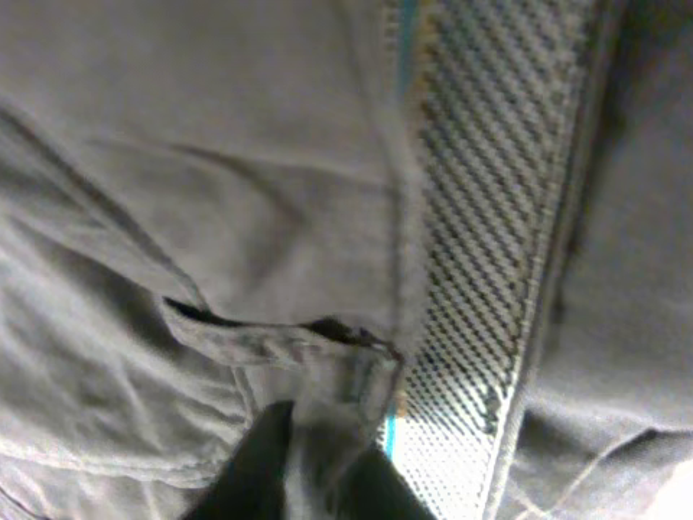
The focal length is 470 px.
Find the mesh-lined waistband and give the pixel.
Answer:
(487, 217)

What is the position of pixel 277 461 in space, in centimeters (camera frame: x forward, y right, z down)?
(7.0, -1.0, 3.1)

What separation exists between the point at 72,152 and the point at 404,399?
78 mm

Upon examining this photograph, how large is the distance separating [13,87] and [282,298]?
0.063m

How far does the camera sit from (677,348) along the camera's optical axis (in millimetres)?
71

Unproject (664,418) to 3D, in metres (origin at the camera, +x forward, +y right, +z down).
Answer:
(0.076, 0.049, 0.025)

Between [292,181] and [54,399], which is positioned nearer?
[292,181]

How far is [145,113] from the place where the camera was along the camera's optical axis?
0.076 meters

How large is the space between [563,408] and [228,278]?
61 millimetres

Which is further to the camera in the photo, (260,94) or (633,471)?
(633,471)

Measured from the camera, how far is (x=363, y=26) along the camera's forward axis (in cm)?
6.2

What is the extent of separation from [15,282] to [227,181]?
0.064 m

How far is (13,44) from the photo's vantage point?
0.249 ft

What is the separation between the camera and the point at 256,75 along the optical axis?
0.068 m

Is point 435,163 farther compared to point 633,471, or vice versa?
point 633,471

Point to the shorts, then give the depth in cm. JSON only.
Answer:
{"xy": [139, 217], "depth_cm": 8.5}

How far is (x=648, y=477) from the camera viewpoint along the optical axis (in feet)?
0.292

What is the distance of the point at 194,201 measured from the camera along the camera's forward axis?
81mm

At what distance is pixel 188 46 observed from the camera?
0.068 metres
